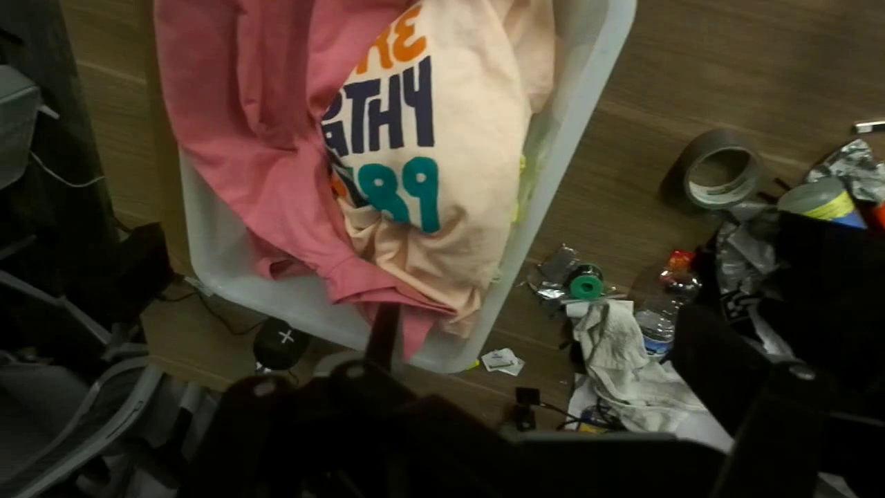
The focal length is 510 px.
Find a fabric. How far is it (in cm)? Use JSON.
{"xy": [444, 92], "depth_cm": 30.4}
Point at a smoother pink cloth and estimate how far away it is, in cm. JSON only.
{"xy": [259, 56], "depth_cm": 35.2}
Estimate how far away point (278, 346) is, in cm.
93.6
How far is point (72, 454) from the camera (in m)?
1.497
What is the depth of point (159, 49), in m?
0.330
